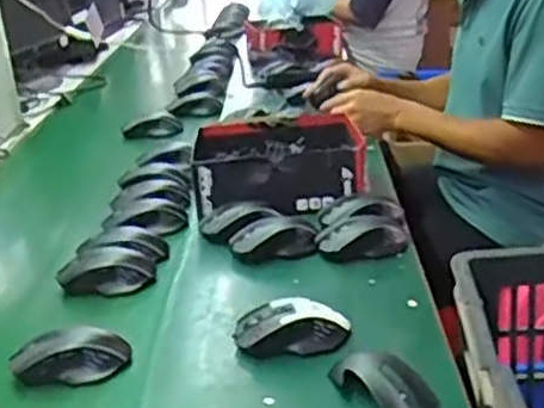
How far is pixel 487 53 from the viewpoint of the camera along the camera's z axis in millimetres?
1417

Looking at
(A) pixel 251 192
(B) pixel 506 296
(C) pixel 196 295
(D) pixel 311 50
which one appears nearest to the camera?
(B) pixel 506 296

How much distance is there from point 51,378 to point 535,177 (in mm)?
912

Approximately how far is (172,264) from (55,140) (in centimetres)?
88.9

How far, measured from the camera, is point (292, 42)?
7.047 ft

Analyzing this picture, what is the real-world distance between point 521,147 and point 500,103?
0.101 meters

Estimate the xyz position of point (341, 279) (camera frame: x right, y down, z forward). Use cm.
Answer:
(8.0, 8.7, 92.9)

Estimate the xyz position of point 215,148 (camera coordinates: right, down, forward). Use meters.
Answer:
(-0.089, -0.087, 1.278)

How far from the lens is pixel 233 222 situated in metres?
1.073

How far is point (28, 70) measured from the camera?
7.100ft

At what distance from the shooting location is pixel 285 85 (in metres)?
1.819

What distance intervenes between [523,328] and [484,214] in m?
0.625

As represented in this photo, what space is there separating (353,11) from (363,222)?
6.256ft

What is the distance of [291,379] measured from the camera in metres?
0.767

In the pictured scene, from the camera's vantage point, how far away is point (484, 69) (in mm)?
1431

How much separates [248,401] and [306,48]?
150.4 cm

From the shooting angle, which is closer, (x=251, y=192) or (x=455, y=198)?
(x=251, y=192)

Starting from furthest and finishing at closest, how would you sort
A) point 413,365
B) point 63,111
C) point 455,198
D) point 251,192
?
point 63,111
point 455,198
point 251,192
point 413,365

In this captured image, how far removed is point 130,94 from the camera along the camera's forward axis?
7.445 feet

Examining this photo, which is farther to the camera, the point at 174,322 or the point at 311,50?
the point at 311,50

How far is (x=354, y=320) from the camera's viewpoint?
2.772 feet

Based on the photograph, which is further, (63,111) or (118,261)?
(63,111)

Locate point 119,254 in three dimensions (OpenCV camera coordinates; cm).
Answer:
(-18.6, 6.2, 99.6)
